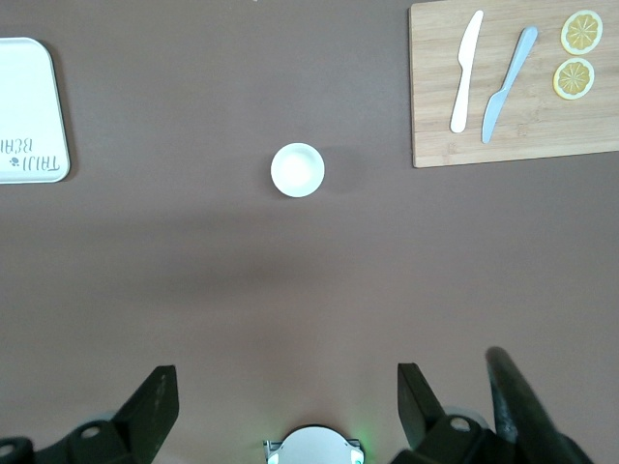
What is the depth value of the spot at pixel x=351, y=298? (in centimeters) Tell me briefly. Roughly 66.3 cm from the viewpoint.
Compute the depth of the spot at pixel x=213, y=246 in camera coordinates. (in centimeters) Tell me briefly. The spot at pixel x=213, y=246 sits about 64.6 cm away.
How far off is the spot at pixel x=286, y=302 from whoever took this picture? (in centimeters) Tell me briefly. I'd say 66.6 cm.
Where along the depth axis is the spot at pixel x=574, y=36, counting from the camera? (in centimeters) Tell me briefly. 55.1 cm.
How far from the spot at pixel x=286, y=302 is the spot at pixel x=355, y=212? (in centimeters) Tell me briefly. About 20.0 cm.
